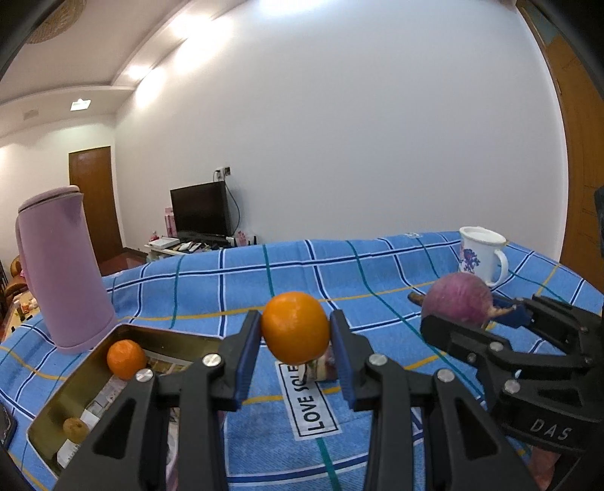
true distance the spot at pixel [279, 90] to the spot at pixel [356, 374]:
1.7 m
farther target (the spot at pixel [279, 90], the spot at pixel [408, 139]):
the spot at pixel [279, 90]
range to the spot at pixel [212, 107]:
1.6 m
depth reading for the spot at pixel [329, 172]:
1.4 m
the spot at pixel [169, 219] camera distance:
2.1 m
the spot at pixel [356, 374] vs the spot at pixel [114, 351] nearer:
the spot at pixel [356, 374]
